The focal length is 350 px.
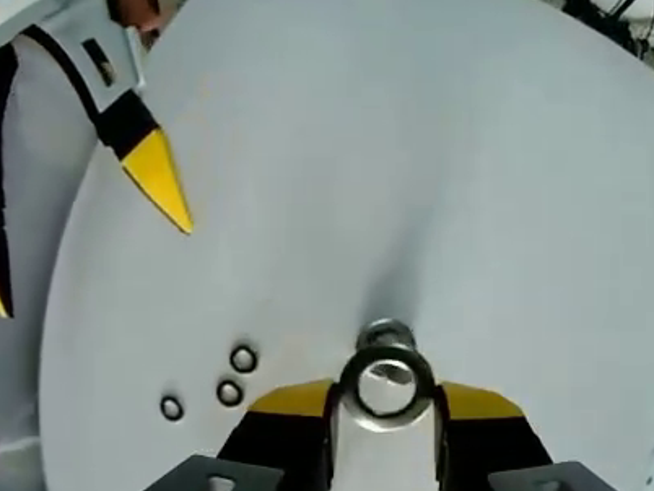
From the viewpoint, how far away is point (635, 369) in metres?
0.191

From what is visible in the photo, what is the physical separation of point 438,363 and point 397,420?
9.9cm

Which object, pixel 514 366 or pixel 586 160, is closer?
pixel 514 366

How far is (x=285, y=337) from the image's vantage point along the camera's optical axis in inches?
8.11

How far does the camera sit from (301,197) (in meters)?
0.220

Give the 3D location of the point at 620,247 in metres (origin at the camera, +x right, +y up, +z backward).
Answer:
(0.239, -0.004, -0.208)

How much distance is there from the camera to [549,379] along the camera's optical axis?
0.640 feet

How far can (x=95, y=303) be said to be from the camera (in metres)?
0.213

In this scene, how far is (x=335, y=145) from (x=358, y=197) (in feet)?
0.131

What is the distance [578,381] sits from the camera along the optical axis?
0.634 feet

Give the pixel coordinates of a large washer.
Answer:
(388,382)

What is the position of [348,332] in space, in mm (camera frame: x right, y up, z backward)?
(13, -53, -206)

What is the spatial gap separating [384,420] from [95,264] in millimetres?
227

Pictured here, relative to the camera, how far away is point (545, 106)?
0.230 m

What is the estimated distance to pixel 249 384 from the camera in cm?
20.2

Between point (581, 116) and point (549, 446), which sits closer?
point (549, 446)

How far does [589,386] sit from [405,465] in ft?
0.502
